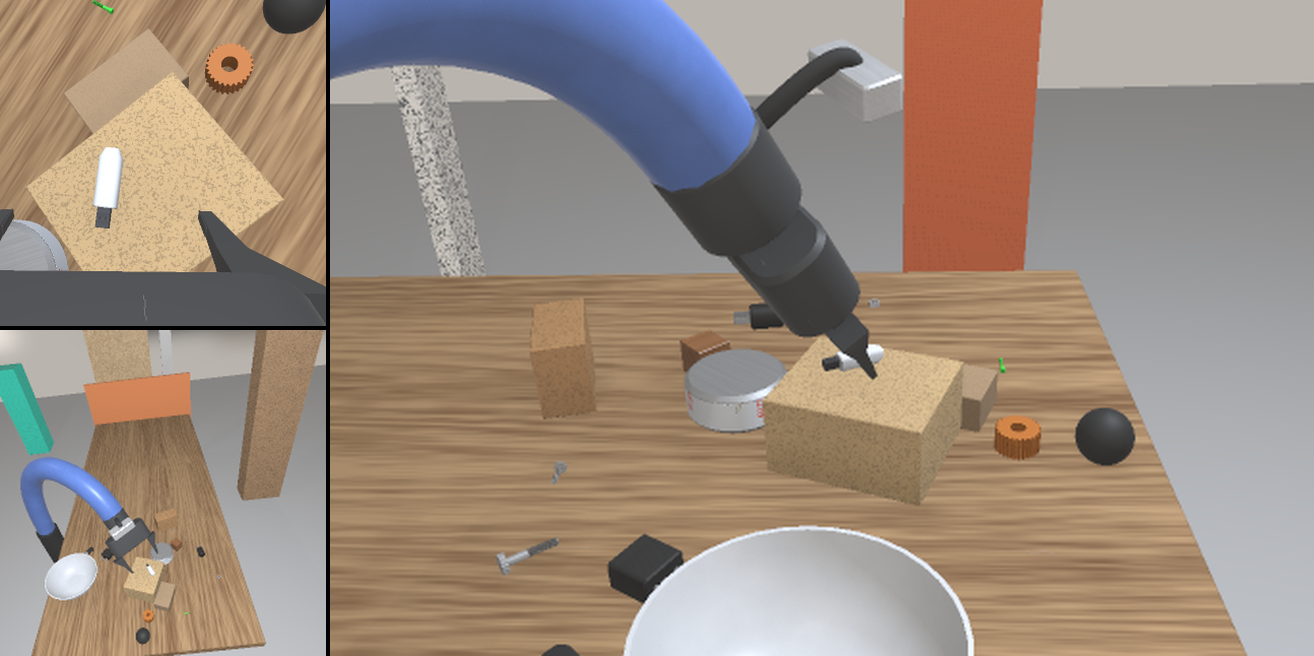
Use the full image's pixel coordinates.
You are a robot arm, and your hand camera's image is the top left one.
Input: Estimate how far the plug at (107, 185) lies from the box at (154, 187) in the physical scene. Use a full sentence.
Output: The plug at (107, 185) lies at a distance from the box at (154, 187) of about 2.9 cm.
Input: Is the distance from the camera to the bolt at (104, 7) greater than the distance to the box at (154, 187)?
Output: yes
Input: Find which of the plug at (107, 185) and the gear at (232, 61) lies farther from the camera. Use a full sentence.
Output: Of the plug at (107, 185) and the gear at (232, 61), the one with the larger depth is the gear.
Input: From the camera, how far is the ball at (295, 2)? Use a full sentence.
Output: The camera sees the ball at (295, 2) at a depth of 25.6 cm.
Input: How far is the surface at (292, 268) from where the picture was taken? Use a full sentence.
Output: The image puts the surface at (292, 268) at a depth of 26.5 cm.
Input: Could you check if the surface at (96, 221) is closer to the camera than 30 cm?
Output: yes
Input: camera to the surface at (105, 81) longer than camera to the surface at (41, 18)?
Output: no
